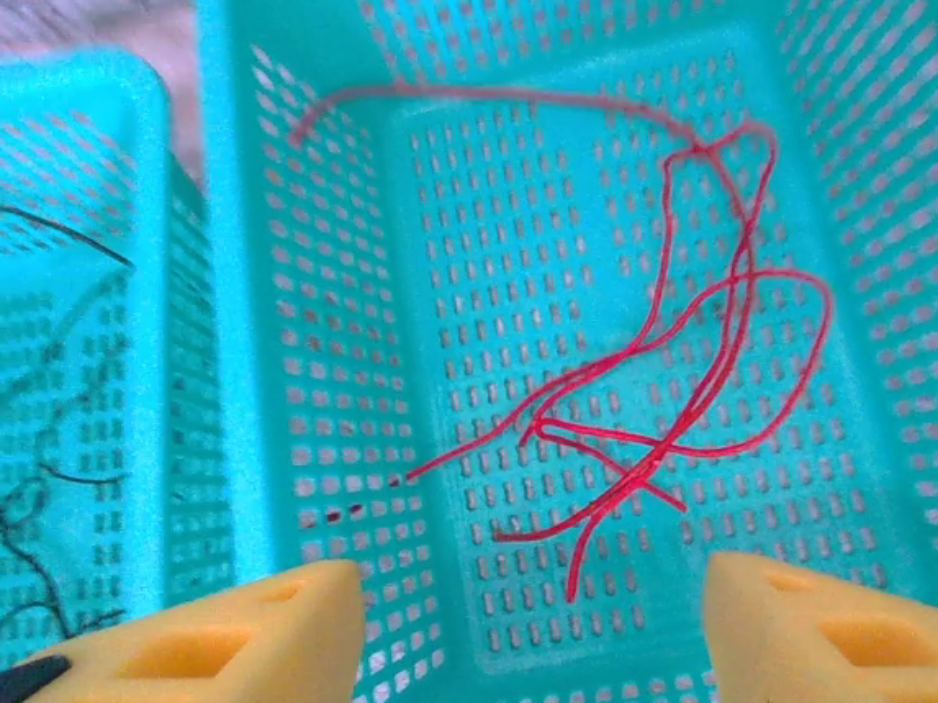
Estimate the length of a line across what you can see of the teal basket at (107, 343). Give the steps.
Real size ≈ 24.9 cm
Edges: (117, 53), (117, 610)
Size in pixels = 610 − 53 = 557 px
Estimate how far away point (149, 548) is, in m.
0.195
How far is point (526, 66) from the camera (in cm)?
31.7
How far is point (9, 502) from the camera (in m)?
0.322
